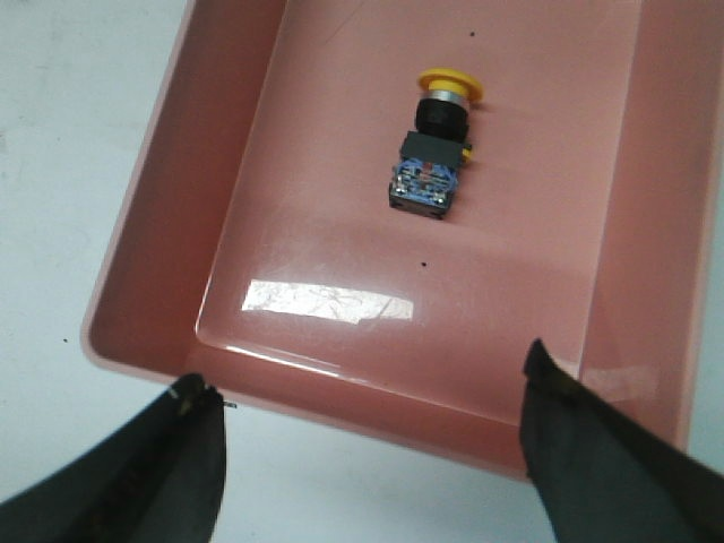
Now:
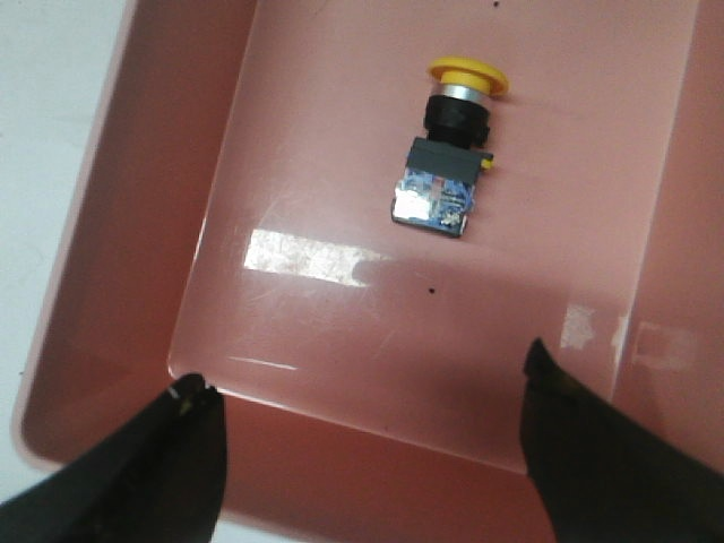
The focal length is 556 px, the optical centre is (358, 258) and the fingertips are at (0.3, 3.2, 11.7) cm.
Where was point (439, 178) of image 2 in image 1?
[428, 163]
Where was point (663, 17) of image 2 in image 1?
[610, 44]
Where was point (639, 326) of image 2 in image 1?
[602, 295]
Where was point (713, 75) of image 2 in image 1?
[650, 84]
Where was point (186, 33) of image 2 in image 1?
[224, 50]
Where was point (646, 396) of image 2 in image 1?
[608, 348]
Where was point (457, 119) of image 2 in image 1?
[442, 117]
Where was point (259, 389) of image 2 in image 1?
[273, 350]
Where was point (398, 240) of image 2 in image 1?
[394, 221]
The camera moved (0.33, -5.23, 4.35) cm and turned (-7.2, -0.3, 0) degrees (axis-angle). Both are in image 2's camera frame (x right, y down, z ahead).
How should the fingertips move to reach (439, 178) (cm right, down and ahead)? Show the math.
In image 1: (428, 163)
Lens distortion: small
Without the rotation = (428, 163) rotated by (7.2, 0.3, 0) degrees = (433, 89)
Disparity in y = 89 − 178 = -89 px
Pixels from centre = 89 − 258 = -169 px
Depth = (focal length × move down − pixels from centre × move ahead) / disparity = (556 × (-5.23) − (-169) × 4.35) / (-89) = (-2907.88 − (-735.15)) / (-89) = -2172.73 / (-89) = 24.4 cm
Right of the camera = (x − centre x) × depth / focal length = (439 − 358) × 24.4 / 556 = 3.6 cm
Down from the camera = (y − centre y) × depth / focal length = (178 − 258) × 24.4 / 556 = -3.5 cm
From the fingertips = (right, down, depth) − fingertips = (3.6, -3.5, 24.4) − (0.3, 3.2, 11.7) = (3.3, -6.7, 12.7) cm
Would the fingertips close on that exact spot? no
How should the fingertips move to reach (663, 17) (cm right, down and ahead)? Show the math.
In image 1: (610, 44)
Lens distortion: small
Without the rotation = (610, 44) rotated by (7.2, 0.3, 0) degrees = (629, -41)
Disparity in y = -41 − 17 = -58 px
Pixels from centre = -41 − 258 = -299 px
Depth = (focal length × move down − pixels from centre × move ahead) / disparity = (556 × (-5.23) − (-299) × 4.35) / (-58) = (-2907.88 − (-1300.65)) / (-58) = -1607.23 / (-58) = 27.7 cm
Right of the camera ≈ 15.0 cm
Down from the camera ≈ -11.9 cm
From the fingertips = (right, down, depth) − fingertips = (15.0, -11.9, 27.7) − (0.3, 3.2, 11.7) = (14.7, -15.1, 16.0) cm
Would the fingertips close on that exact spot? no
